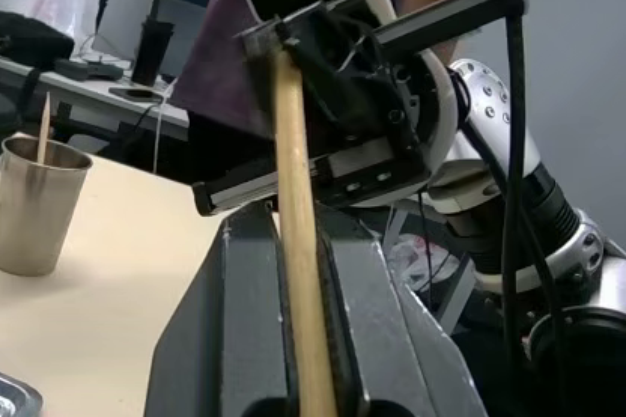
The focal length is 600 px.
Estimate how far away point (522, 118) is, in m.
0.219
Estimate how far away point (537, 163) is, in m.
0.307
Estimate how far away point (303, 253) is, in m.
0.076
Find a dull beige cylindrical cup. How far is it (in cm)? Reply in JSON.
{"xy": [36, 193], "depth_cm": 40.7}
